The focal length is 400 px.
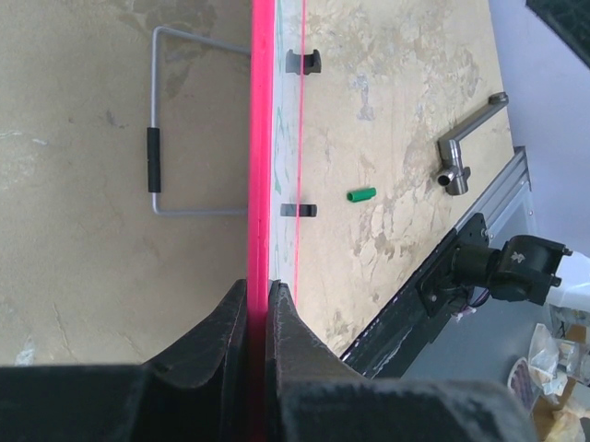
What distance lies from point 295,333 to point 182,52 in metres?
0.313

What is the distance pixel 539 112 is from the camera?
71.2 cm

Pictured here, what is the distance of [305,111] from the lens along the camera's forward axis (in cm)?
42.7

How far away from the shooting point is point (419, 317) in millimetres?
599

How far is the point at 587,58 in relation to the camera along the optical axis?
0.246 meters

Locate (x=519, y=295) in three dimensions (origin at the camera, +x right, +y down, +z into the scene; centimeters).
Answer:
(29.8, 9.9, 53.2)

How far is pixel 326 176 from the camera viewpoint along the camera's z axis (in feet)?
1.505

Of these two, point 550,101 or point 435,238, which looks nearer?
point 435,238

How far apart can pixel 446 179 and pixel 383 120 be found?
137mm

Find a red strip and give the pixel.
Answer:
[260,138]

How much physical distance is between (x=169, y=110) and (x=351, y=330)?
346mm

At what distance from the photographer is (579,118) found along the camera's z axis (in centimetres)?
67.4

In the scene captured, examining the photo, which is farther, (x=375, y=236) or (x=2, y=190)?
(x=375, y=236)

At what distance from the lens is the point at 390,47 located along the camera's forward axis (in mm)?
508

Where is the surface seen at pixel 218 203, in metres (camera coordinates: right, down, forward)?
(-0.073, -0.016, 0.372)

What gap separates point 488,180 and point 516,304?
289 mm

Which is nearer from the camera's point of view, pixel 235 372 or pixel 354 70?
pixel 235 372

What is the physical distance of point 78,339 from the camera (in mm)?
304
